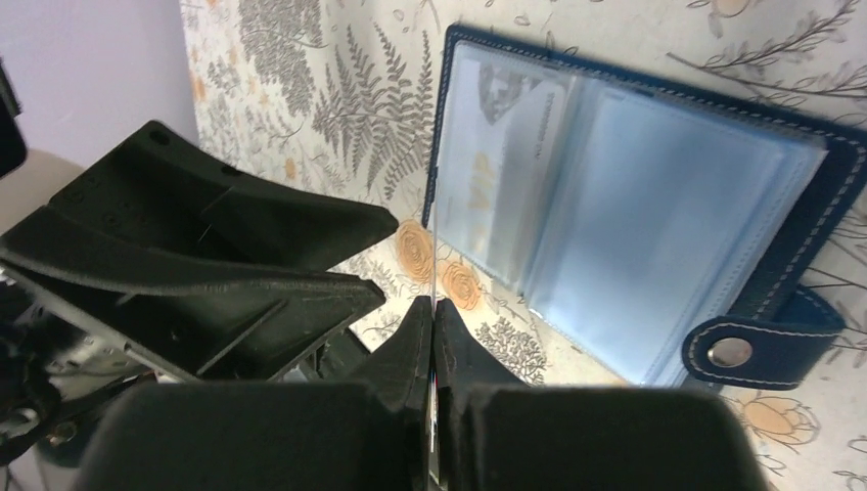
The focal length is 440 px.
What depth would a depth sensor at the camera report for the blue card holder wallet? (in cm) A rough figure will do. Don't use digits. fourteen centimetres
